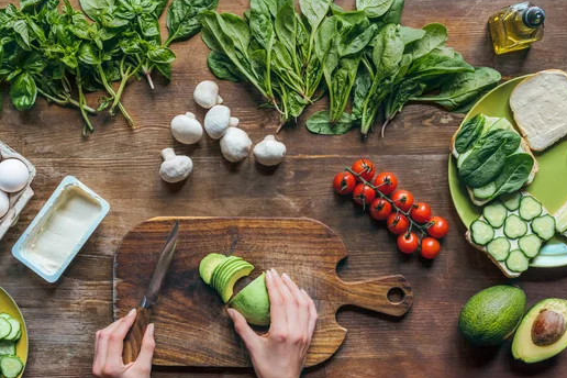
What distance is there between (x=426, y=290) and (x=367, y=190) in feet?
1.55

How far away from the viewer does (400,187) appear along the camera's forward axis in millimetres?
2264

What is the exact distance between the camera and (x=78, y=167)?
2.24 meters

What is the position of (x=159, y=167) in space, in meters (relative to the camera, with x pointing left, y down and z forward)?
(0.48, -0.08, 2.23)

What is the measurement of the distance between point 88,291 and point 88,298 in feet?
0.08

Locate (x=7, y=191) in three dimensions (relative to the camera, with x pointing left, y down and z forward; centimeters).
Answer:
(97, 1, 203)

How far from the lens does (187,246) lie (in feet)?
7.18

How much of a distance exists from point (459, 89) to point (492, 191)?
1.34 ft

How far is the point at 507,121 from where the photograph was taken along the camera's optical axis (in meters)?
2.19

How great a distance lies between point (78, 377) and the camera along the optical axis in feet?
7.26

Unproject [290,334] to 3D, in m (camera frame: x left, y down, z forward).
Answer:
(-0.03, 0.52, 2.05)

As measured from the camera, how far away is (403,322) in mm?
2251

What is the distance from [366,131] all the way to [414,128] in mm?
200

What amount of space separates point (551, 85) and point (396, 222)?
79cm

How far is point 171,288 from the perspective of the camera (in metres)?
2.18

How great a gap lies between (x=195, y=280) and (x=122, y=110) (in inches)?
27.9

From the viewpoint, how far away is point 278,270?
220 centimetres

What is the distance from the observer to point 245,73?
86.5 inches
